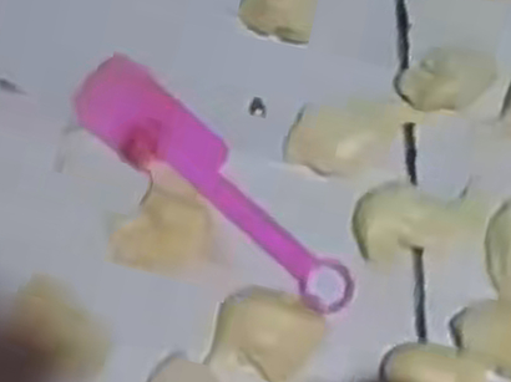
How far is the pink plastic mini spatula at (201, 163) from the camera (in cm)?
52.2
